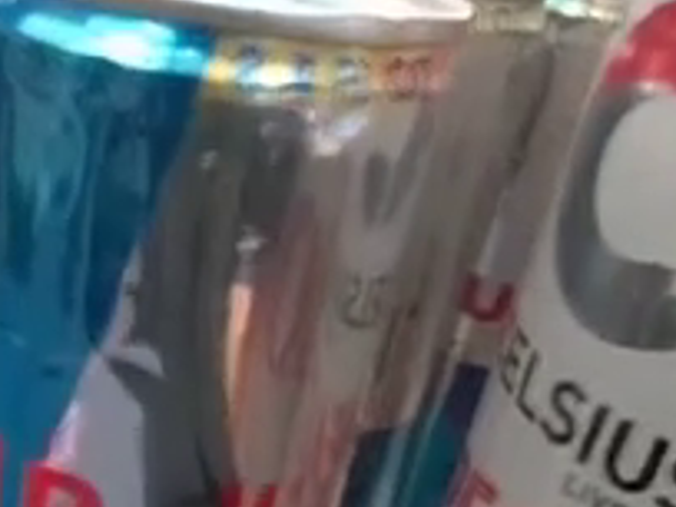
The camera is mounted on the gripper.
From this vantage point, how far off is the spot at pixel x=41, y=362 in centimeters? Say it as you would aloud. Ten centimetres
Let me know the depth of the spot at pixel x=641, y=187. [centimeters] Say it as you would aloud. Eleven centimetres
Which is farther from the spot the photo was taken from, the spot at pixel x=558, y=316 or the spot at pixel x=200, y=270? The spot at pixel x=558, y=316
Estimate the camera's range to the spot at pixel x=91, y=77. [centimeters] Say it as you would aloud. Nine centimetres
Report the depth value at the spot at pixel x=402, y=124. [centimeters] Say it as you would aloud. Eleven centimetres
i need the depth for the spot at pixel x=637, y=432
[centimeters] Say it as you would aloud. Eleven centimetres
